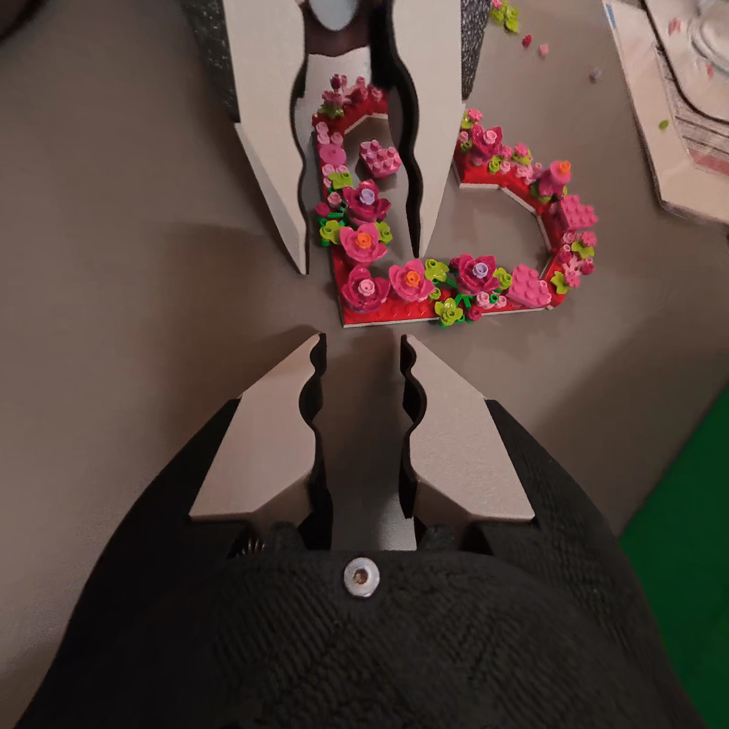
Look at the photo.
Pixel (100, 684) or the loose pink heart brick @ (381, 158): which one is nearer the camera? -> Pixel (100, 684).
